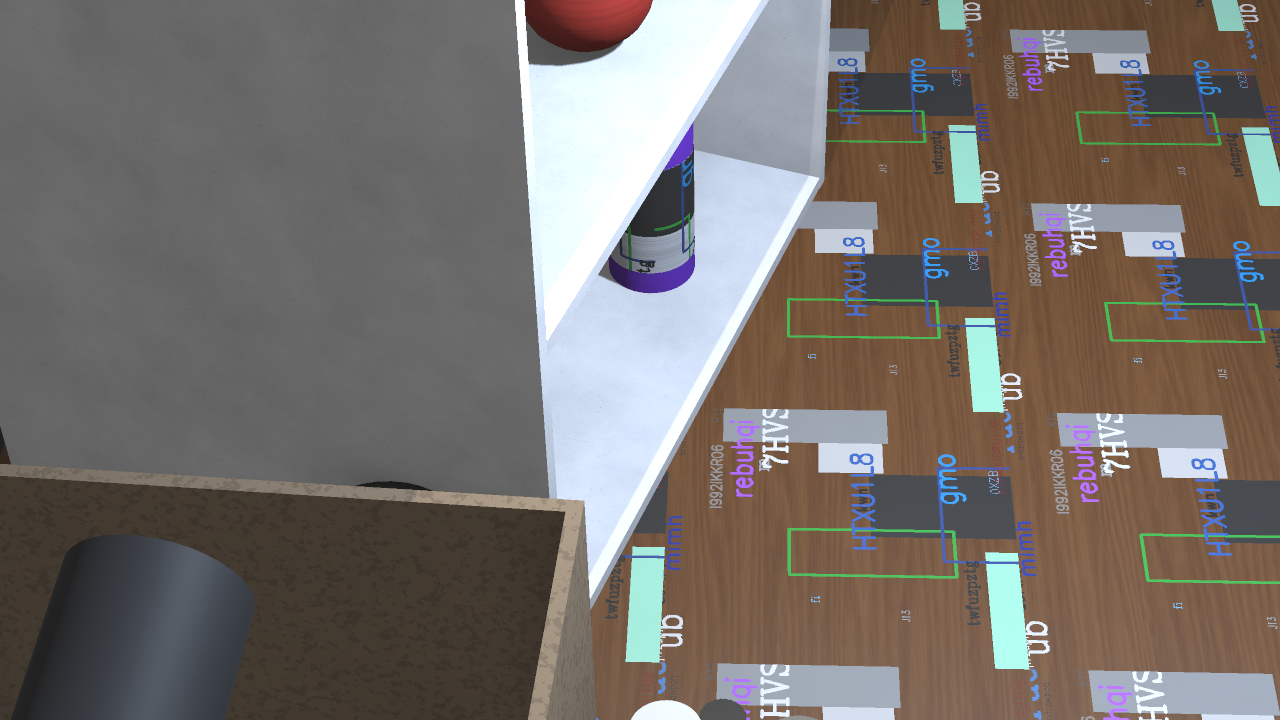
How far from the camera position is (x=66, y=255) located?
1103mm

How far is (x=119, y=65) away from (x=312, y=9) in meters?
0.111

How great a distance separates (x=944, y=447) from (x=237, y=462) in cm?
37.6

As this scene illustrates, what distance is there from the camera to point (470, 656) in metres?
1.004

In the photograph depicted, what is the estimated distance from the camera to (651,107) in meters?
1.154

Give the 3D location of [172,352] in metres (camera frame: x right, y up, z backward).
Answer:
(-0.220, 0.004, -1.120)

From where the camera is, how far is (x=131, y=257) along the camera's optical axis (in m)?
1.086

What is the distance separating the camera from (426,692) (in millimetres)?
1023

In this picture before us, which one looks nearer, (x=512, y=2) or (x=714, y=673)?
(x=512, y=2)

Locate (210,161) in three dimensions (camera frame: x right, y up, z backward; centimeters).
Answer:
(-18.5, 8.5, -102.4)

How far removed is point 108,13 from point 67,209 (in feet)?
0.412

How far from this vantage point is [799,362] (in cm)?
132.3

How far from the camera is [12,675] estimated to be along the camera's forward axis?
104.7cm

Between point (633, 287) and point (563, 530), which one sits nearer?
point (563, 530)

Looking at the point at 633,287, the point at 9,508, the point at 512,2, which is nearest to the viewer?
the point at 512,2

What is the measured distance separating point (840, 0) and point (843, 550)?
49.7 cm

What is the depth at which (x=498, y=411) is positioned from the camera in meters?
1.060

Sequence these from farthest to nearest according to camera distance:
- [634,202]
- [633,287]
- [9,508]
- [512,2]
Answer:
1. [633,287]
2. [634,202]
3. [9,508]
4. [512,2]

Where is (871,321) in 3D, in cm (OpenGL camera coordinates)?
(13.1, 2.2, -134.7)

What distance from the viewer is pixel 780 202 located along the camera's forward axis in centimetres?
141.4

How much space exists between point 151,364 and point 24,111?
14.5 cm

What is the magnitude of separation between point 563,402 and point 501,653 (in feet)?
1.014

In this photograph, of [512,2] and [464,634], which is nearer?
[512,2]
